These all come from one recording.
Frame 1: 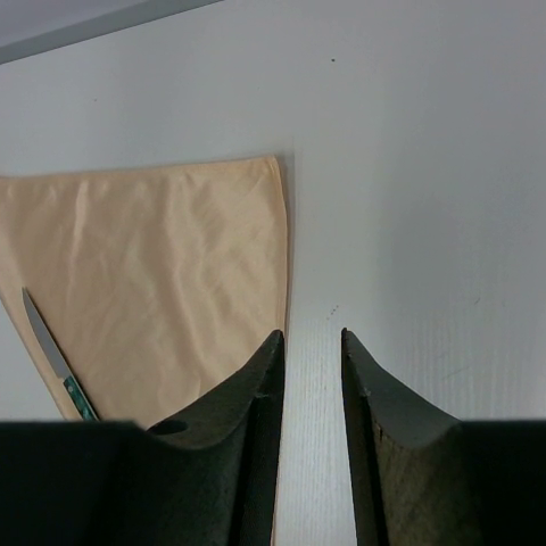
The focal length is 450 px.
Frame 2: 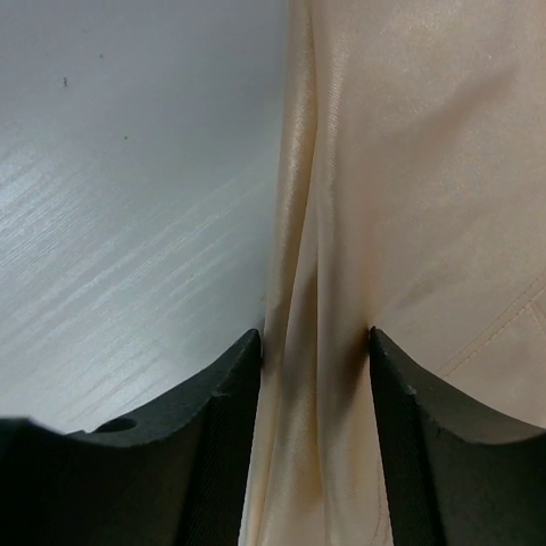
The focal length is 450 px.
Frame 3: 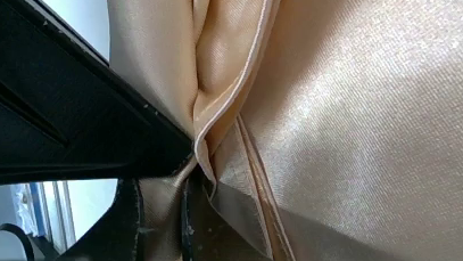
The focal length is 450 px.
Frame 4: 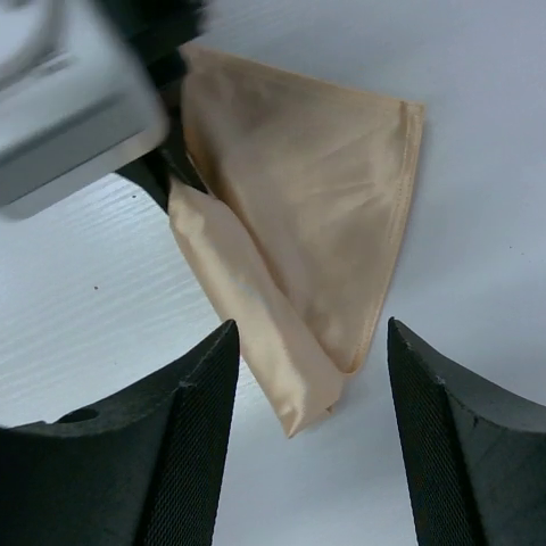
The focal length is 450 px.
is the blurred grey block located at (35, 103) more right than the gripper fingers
no
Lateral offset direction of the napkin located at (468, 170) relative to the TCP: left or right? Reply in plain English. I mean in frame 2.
Right, I think.
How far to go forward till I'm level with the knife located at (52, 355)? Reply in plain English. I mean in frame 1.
15.5 centimetres or so.
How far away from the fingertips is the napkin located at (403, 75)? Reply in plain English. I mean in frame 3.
I estimate 8.3 centimetres.
